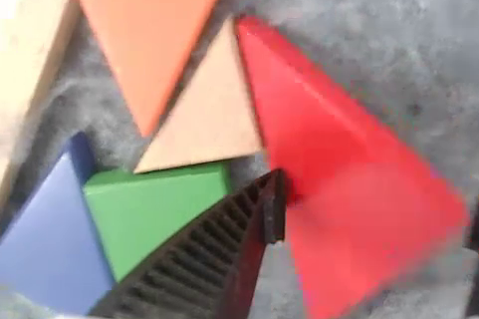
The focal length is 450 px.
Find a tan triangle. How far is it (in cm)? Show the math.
Location: (210, 125)
Opposite edges: (181, 94), (260, 142)
Size in pixels = √((260 − 181)² + (142 − 94)²) = 92 px
Real size ≈ 2.3 cm
Depth = focal length × real size / size in pixels = 450 × 2.3 / 92 = 11.2 cm
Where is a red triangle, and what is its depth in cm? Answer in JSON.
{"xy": [372, 211], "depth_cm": 10.6}
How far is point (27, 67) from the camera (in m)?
0.10
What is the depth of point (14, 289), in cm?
12.5
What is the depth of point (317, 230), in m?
0.12
